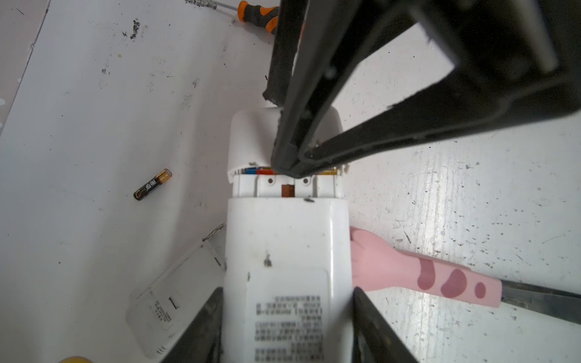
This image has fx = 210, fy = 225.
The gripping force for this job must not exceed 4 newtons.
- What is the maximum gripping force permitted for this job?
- The maximum permitted gripping force is 4 newtons.
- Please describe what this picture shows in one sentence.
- Black gripper fingers surround a white object with a printed label above a scuffed white surface, on which a small battery, a pink-handled tool and a screwdriver are lying.
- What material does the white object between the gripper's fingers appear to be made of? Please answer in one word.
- Plastic
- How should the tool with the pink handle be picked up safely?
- By its handle, gently but firmly.
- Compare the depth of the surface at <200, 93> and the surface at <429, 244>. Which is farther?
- the surface at <200, 93>
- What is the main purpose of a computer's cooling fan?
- To prevent components from overheating.
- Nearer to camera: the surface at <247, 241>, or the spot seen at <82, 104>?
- the surface at <247, 241>
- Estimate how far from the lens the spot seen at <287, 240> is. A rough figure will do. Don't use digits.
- three inches
